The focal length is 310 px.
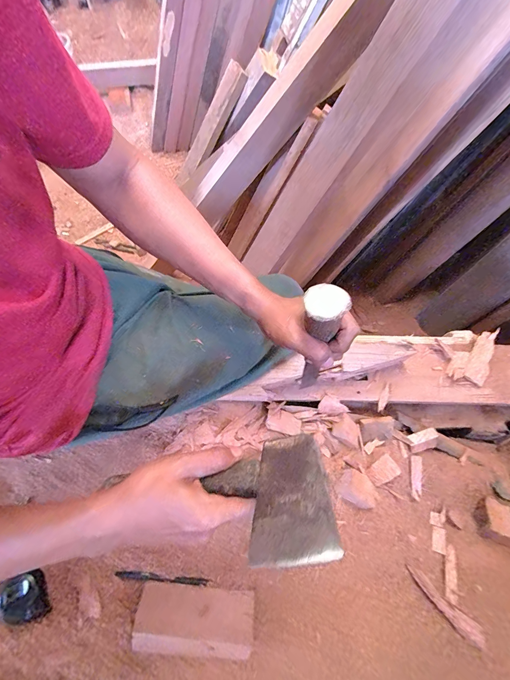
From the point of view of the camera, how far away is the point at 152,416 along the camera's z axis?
1.429 ft

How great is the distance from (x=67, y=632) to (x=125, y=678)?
4.12 inches

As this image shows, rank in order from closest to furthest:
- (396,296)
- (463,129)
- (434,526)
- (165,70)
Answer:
(434,526) → (463,129) → (396,296) → (165,70)

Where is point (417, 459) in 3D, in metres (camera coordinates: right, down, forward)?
(0.340, 0.250, 0.647)

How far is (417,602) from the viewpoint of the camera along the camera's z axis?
53.9cm

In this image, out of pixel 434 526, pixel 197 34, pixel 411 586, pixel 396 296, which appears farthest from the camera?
pixel 197 34

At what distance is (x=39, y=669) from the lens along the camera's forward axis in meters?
0.430

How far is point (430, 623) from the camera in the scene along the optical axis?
524 mm

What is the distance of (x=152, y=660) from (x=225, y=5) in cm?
227.6

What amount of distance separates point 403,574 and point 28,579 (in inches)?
24.84

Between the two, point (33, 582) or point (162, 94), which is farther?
point (162, 94)

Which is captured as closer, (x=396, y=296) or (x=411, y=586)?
(x=411, y=586)

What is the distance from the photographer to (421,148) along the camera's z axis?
103.3 cm

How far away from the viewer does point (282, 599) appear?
0.494 metres

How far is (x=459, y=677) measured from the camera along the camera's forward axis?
485mm

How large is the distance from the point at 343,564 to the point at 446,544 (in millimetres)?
234

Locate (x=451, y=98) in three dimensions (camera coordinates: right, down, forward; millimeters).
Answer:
(550, -674, 863)

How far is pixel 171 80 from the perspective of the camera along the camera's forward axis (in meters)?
1.743

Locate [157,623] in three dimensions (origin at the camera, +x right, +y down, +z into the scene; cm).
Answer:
(-14.2, 41.2, 44.8)

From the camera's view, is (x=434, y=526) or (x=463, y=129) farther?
(x=463, y=129)

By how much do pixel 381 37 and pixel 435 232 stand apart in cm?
57.2

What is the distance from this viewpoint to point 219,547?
0.514m

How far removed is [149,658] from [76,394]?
1.307 feet
